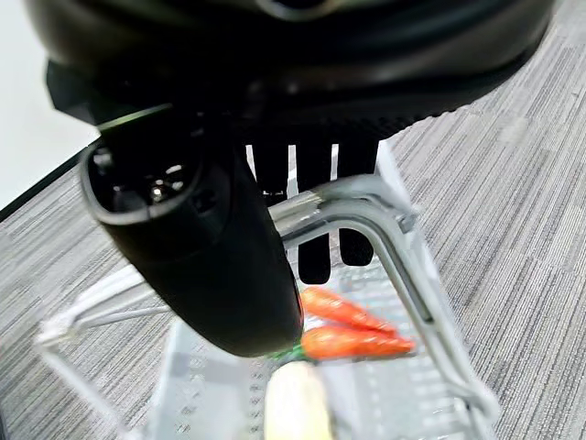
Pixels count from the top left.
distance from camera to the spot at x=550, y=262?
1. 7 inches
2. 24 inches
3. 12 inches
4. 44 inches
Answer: 2
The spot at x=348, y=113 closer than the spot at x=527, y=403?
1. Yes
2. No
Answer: 1
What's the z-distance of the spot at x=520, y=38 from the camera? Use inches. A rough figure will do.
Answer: 2 inches
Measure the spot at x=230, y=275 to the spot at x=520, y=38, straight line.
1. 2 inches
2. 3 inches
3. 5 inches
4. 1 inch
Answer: 2
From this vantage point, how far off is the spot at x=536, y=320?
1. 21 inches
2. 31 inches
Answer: 1
